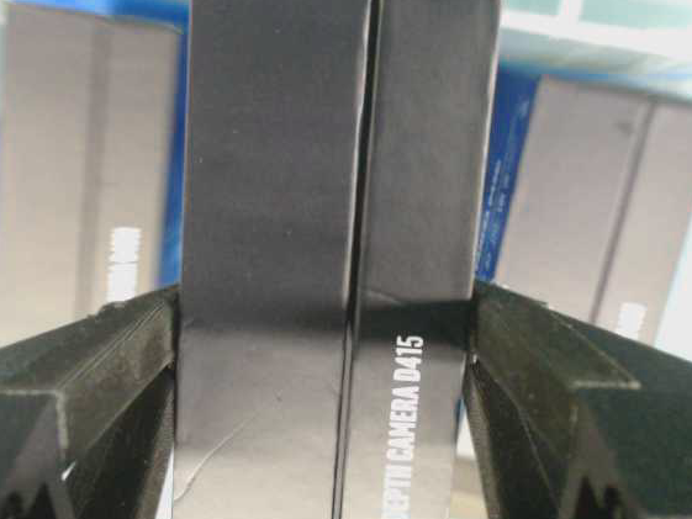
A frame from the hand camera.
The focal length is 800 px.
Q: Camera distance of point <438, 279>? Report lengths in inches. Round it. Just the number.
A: 5
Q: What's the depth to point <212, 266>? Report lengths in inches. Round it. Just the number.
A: 5
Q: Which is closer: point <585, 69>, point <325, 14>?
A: point <325, 14>
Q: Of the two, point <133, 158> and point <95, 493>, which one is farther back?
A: point <133, 158>
